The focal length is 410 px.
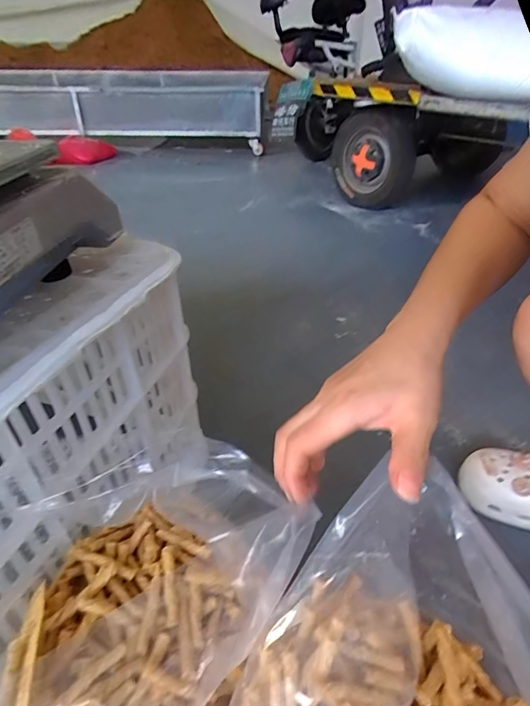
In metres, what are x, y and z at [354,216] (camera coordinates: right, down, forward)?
(0.338, -0.518, 1.563)

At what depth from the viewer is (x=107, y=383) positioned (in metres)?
0.362

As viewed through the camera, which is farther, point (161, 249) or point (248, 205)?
point (248, 205)

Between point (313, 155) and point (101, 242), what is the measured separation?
228.8 cm

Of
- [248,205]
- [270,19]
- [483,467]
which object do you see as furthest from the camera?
[270,19]

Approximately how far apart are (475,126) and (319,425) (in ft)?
7.240

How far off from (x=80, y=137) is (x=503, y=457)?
2.778 meters

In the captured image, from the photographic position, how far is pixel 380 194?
1586mm

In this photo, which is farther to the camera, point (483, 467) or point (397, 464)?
point (483, 467)

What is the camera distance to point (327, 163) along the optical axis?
236.6 centimetres

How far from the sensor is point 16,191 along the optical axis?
272 mm

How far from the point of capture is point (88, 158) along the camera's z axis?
2.291 metres

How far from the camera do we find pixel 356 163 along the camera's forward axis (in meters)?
1.551

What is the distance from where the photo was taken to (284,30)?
2.148 m

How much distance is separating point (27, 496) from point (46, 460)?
28 mm

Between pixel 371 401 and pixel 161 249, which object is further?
pixel 161 249

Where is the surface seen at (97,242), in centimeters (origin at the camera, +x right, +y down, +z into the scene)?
(-15.5, -10.3, 38.2)

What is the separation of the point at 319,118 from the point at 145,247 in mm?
2266

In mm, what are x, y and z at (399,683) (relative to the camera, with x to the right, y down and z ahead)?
(80, 197, 247)

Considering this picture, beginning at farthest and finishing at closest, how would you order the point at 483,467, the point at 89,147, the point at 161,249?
the point at 89,147
the point at 483,467
the point at 161,249

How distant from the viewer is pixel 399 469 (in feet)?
0.764

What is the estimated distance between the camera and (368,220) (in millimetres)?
1555

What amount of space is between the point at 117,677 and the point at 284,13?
268.4 centimetres
